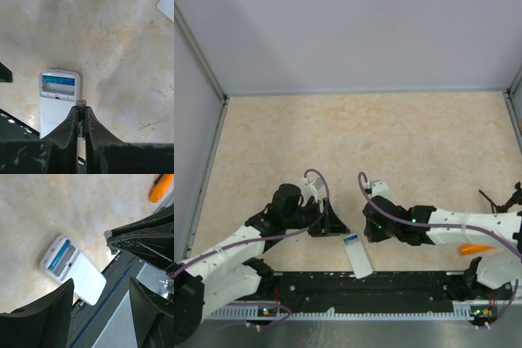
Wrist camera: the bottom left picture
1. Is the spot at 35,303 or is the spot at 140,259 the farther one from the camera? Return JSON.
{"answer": "spot at 140,259"}
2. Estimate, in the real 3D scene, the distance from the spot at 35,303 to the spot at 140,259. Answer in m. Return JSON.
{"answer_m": 0.144}
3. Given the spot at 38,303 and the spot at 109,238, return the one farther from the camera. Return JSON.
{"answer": "spot at 109,238"}
